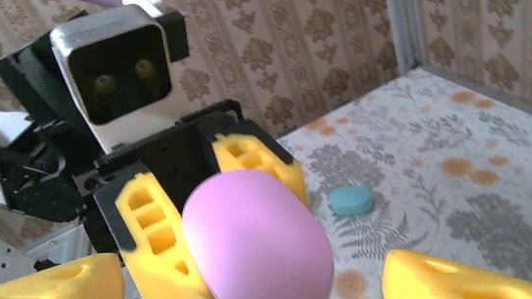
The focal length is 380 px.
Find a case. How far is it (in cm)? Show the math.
Pixel: (260, 252)
Edges: (207, 284), (314, 217)
Apparent span = √((314 - 207)² + (284 - 217)²) = 126 px
True span ≈ 4.0 cm
Distance from the camera = focal length · true span / apparent span = 380 · 4.0 / 126 = 12.1 cm
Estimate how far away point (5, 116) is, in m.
0.313
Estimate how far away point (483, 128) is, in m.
0.589
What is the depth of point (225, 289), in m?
0.115
